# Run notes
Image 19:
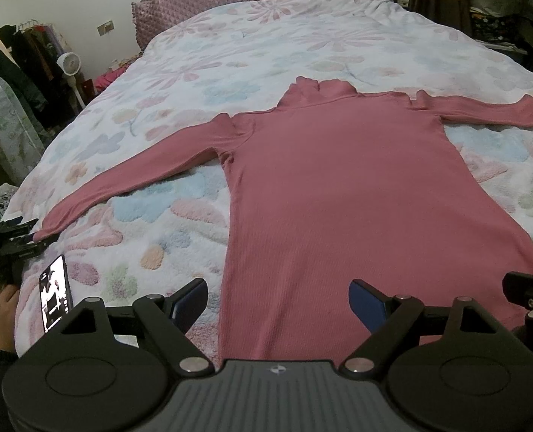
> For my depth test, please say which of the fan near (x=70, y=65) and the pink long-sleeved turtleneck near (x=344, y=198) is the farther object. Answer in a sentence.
Of the fan near (x=70, y=65) and the pink long-sleeved turtleneck near (x=344, y=198), the one with the larger depth is the fan.
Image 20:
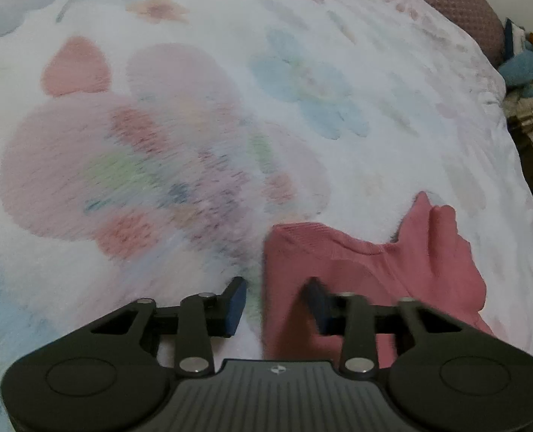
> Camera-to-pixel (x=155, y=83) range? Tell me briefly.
Pixel (x=155, y=83) lies at roughly 6.2 in from the camera.
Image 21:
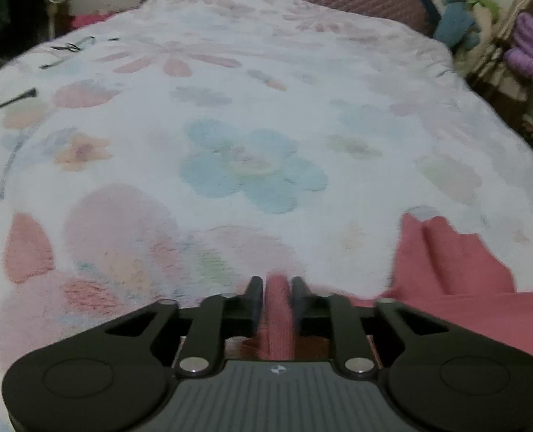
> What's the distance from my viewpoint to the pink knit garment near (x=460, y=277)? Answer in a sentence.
The pink knit garment near (x=460, y=277) sits 8.7 in from the camera.
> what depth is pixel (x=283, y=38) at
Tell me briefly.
The picture puts pixel (x=283, y=38) at a depth of 33.3 in.
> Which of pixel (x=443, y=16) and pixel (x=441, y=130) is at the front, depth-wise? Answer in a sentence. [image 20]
When pixel (x=443, y=16) and pixel (x=441, y=130) are compared by distance to the camera, the closer is pixel (x=441, y=130).
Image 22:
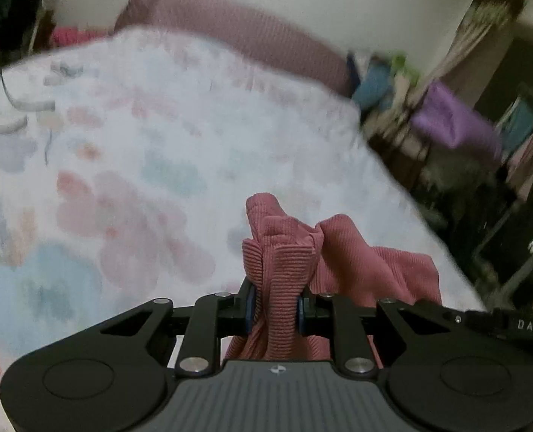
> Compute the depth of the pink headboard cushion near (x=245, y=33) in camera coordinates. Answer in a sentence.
In camera coordinates, the pink headboard cushion near (x=245, y=33) has a depth of 66.5 in.
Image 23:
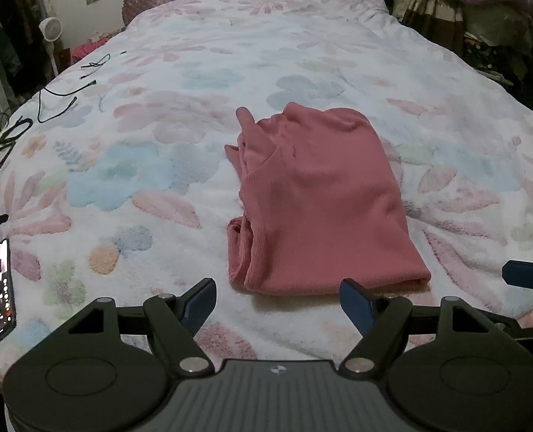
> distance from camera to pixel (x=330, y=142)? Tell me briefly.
Pixel (x=330, y=142) is at a depth of 12.6 in.
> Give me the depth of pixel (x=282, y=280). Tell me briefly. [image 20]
Along the camera's viewing axis, pixel (x=282, y=280) is 6.1 in out.
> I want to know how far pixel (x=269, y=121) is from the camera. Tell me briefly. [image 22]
Looking through the camera, pixel (x=269, y=121) is about 45.3 in away.
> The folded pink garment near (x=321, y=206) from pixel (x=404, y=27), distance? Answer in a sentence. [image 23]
The folded pink garment near (x=321, y=206) and pixel (x=404, y=27) sit about 56.0 in from each other.
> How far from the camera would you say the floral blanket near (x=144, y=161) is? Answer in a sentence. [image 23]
Along the camera's viewing axis, the floral blanket near (x=144, y=161) is 15.2 in out.
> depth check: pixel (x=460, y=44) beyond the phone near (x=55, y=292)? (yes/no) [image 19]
Yes
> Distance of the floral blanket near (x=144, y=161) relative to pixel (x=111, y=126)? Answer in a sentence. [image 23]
The distance separating pixel (x=111, y=126) and the floral blanket near (x=144, y=161) is roughly 6.9 in.
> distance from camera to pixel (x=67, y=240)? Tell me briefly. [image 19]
Pixel (x=67, y=240) is at a depth of 16.6 in.
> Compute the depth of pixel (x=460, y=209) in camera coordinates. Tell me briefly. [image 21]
Pixel (x=460, y=209) lies at roughly 12.4 in from the camera.
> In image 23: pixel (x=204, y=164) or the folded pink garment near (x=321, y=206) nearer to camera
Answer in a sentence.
Between pixel (x=204, y=164) and the folded pink garment near (x=321, y=206), the one closer to the camera is the folded pink garment near (x=321, y=206).
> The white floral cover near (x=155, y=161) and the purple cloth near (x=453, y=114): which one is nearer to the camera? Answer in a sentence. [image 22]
Of the white floral cover near (x=155, y=161) and the purple cloth near (x=453, y=114), the one in front from the camera's view is the white floral cover.
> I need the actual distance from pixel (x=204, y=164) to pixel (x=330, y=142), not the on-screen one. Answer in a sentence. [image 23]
Pixel (x=330, y=142) lies at a distance from pixel (x=204, y=164) of about 6.6 in.
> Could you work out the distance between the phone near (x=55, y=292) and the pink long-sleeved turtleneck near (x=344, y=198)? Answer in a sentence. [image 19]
The 3D distance between the phone near (x=55, y=292) and the pink long-sleeved turtleneck near (x=344, y=198) comes to 17.8 in.
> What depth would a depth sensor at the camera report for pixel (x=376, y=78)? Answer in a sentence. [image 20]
Relative to the camera, pixel (x=376, y=78) sits at a depth of 14.8 in.
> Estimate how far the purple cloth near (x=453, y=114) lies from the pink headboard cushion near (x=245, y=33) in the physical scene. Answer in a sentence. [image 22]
A string stretched from the pink headboard cushion near (x=245, y=33) to the purple cloth near (x=453, y=114) would measure 59.7 in.
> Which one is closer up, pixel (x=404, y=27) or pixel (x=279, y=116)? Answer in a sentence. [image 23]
In the depth comparison of pixel (x=404, y=27) and pixel (x=279, y=116), the closer one is pixel (x=279, y=116).
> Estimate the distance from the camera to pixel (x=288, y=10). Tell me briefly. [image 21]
Measured from the camera, pixel (x=288, y=10) is 44.0 in away.
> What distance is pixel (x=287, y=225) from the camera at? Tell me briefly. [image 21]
Measured from the camera, pixel (x=287, y=225) is 9.8 in away.
